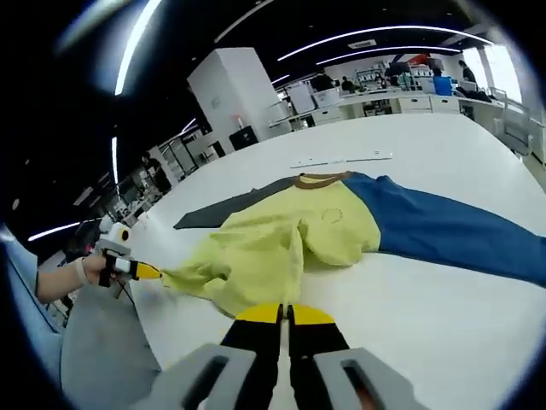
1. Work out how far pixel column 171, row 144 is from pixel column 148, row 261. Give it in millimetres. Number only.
6264
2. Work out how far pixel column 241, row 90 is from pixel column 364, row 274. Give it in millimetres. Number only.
3009
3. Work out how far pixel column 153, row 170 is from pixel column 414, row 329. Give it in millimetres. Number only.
6813
